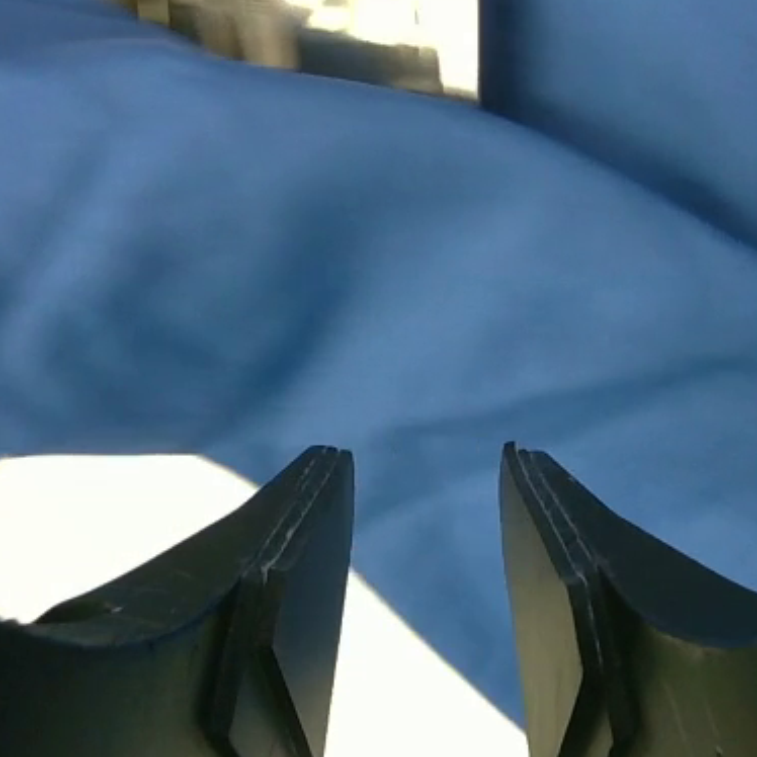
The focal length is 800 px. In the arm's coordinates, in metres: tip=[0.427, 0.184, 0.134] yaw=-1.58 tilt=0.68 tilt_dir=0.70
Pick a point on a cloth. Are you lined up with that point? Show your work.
Cloth: at (634, 276)
Spot straight below the gripper: (597, 291)
Error right in the image: about 0.011 m
Error up in the image: about 0.007 m
Image right, in the arm's axes = (cos(yaw), sin(yaw)) = (cos(-1.58), sin(-1.58)) = (-0.009, -1.000)
Image up, in the arm's axes = (-sin(yaw), cos(yaw)) = (1.000, -0.009)
Move = error right * image right + error up * image up = 0.011 * (-0.009, -1.000) + 0.007 * (1.000, -0.009) = (0.007, -0.011) m
Goal = tip + move = (0.427, 0.184) + (0.007, -0.011) = (0.434, 0.173) m
Distance to move = sqrt(0.007^2 + (-0.011)^2) = 0.013 m
Lined up (within 0.02 m)? 0.013 < 0.02, so yes
